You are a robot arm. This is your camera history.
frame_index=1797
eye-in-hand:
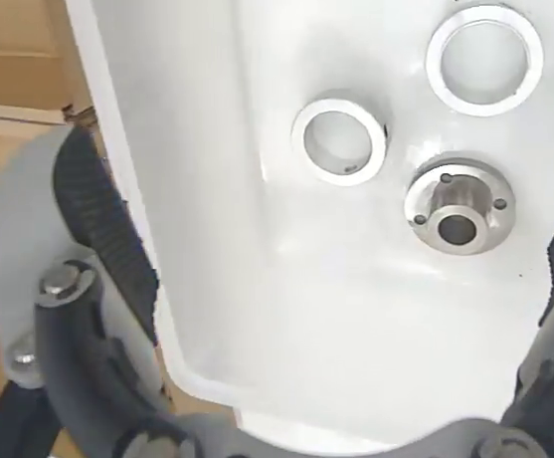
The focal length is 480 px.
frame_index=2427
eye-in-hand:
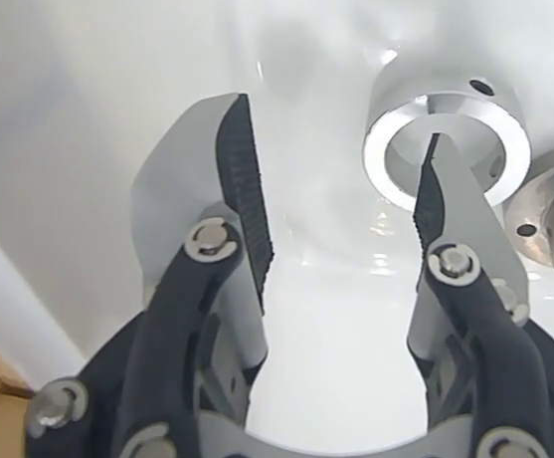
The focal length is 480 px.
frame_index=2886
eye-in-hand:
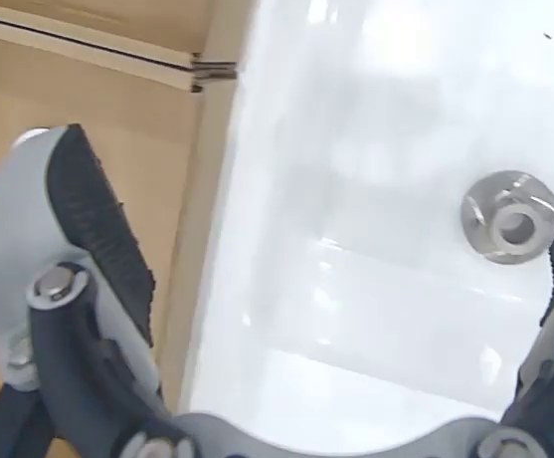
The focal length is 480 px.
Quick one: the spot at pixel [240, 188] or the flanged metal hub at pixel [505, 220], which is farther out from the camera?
the spot at pixel [240, 188]
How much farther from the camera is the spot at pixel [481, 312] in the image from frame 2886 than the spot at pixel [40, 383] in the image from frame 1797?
212 mm
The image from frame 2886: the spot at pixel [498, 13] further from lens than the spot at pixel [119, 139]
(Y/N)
N
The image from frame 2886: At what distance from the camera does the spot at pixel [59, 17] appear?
279 mm
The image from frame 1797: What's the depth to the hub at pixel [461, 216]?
231 mm
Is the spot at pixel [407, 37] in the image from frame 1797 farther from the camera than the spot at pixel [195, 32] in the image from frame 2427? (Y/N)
Y
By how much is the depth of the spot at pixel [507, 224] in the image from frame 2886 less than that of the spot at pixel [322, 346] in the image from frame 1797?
92 mm
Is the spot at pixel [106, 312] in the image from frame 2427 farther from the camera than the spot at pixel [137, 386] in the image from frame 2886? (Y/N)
Y
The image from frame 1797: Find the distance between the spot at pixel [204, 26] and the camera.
241 mm
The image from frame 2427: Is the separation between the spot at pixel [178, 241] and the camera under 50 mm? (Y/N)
N
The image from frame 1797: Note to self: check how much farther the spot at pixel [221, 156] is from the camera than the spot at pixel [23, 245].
196 mm
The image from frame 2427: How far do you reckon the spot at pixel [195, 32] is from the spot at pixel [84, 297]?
104 mm
